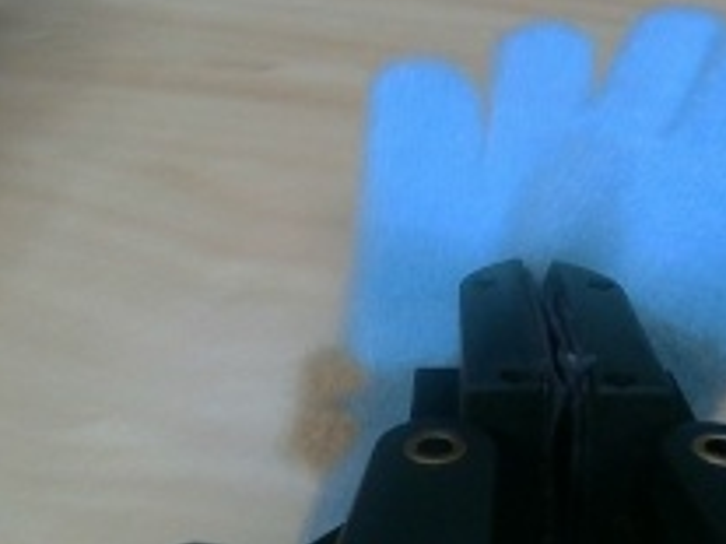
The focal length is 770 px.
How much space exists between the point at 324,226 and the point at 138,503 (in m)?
0.10

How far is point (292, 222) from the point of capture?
26.0 centimetres

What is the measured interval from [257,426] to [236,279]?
0.174 ft

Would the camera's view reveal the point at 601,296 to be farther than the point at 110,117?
No

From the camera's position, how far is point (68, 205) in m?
0.28

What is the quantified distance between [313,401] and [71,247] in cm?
10.7

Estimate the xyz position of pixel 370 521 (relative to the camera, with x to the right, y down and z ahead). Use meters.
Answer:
(0.001, 0.020, 0.061)

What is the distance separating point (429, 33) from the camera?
1.008ft

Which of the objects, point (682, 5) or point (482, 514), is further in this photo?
point (682, 5)

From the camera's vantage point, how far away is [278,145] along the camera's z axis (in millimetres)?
283

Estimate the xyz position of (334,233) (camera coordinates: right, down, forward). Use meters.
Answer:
(-0.008, -0.013, 0.254)

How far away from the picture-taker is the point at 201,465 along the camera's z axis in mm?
214

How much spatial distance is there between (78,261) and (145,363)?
0.05 m

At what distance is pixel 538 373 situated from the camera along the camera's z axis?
7.9 cm

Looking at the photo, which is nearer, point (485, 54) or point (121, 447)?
point (121, 447)

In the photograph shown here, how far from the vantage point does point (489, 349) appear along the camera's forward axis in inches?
3.33

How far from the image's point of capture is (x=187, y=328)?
0.24 m
